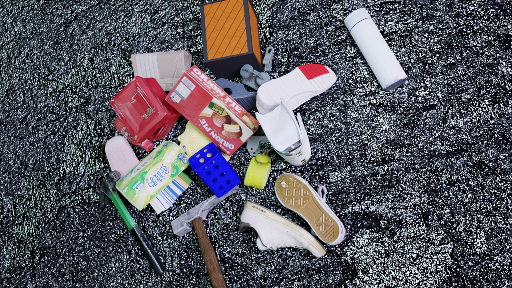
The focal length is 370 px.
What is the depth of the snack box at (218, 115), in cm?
98.1
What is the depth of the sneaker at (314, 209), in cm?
94.3
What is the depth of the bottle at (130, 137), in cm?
111.0
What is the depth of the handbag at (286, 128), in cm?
93.1
